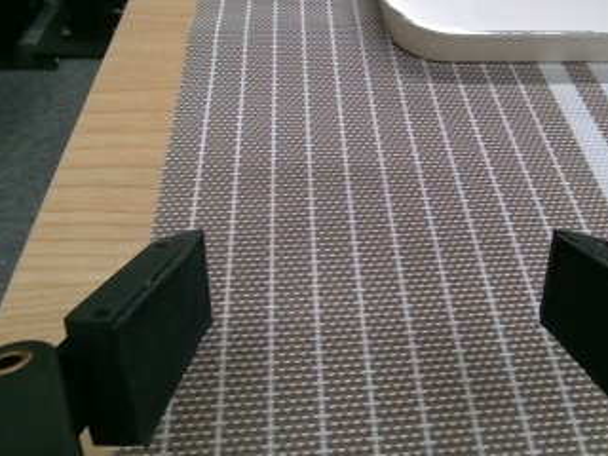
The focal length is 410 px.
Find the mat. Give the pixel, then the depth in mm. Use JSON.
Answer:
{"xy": [365, 208], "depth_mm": 135}

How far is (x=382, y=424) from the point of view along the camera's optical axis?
10.1 cm

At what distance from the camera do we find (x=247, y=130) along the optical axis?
155 millimetres

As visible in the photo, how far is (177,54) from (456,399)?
16.9 centimetres

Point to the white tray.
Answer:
(546,29)

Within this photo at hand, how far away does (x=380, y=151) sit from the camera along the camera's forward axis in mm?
147

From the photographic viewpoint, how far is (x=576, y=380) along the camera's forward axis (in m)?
0.103

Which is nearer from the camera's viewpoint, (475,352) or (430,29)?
(475,352)

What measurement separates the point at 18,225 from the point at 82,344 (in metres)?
1.014

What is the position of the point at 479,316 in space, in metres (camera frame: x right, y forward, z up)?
(0.050, 0.114, -0.025)

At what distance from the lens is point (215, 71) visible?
0.568 ft

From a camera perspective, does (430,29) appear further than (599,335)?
Yes

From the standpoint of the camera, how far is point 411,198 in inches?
5.35

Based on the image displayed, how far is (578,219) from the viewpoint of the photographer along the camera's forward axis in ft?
0.423

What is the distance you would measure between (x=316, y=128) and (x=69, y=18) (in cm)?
139.9

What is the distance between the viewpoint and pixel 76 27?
1222 millimetres

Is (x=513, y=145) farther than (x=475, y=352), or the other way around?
(x=513, y=145)

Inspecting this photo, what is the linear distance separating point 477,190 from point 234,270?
84mm

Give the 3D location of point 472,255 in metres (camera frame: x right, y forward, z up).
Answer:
(0.052, 0.124, -0.009)
